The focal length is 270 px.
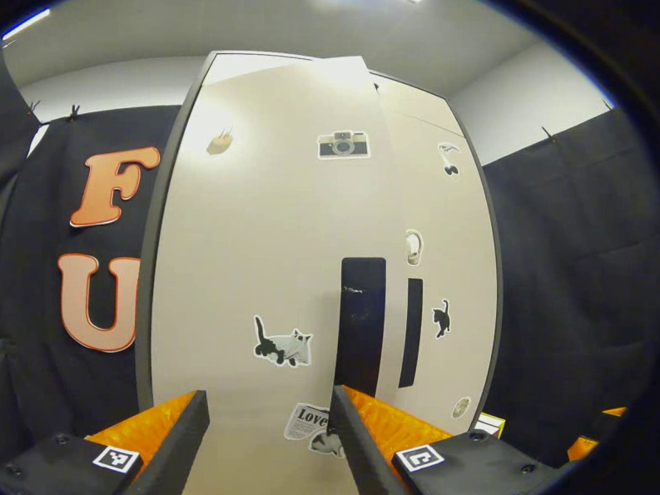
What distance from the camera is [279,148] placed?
0.309 m

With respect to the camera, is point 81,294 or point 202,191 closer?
point 202,191

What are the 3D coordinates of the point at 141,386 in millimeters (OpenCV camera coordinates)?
(-197, 172, 197)

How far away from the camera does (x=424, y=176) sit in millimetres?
379

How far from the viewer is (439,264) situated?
13.71 inches

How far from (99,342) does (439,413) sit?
0.869 meters

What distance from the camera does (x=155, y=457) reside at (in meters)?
0.053

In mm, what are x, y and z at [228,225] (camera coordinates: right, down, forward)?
(-107, -28, 268)

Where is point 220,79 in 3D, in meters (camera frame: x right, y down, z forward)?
(-0.157, -0.331, 0.340)

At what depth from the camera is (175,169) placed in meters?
0.272

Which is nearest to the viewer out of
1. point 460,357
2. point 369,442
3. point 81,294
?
point 369,442

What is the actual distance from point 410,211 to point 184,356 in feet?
1.120

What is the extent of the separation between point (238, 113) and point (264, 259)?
24.5cm

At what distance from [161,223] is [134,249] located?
0.504 meters

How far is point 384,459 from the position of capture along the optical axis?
7.1cm

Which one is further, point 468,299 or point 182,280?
point 468,299

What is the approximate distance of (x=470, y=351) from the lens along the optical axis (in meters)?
0.347

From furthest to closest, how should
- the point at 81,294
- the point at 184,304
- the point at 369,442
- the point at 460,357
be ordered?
1. the point at 81,294
2. the point at 460,357
3. the point at 184,304
4. the point at 369,442

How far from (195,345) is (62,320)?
720 mm

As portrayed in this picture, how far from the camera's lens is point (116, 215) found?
0.599 metres

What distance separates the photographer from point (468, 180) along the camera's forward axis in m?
0.414

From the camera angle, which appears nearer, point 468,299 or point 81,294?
point 468,299

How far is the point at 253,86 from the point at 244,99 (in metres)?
0.043
